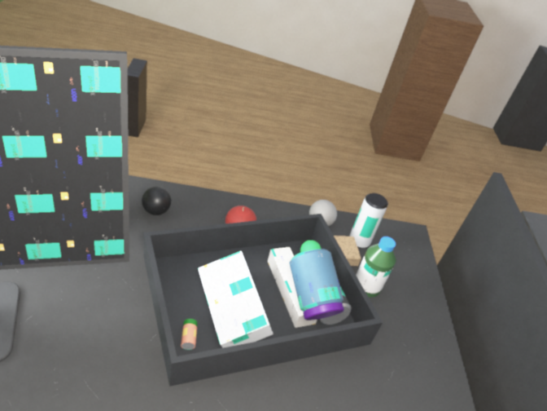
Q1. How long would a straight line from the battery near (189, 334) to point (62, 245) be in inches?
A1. 10.9 inches.

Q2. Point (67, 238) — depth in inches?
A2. 30.8 inches.

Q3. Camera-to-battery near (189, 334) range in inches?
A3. 35.6 inches.

